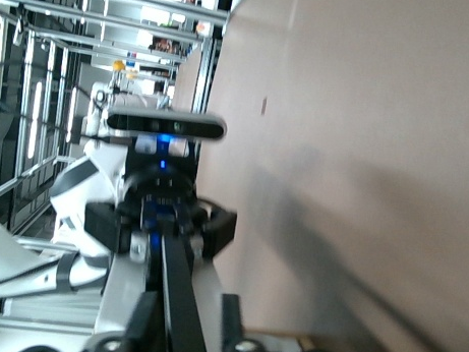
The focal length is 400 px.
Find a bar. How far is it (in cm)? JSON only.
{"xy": [182, 341], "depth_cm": 13.1}
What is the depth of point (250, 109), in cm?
75.4
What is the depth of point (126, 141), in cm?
34.5
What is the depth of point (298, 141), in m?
0.492
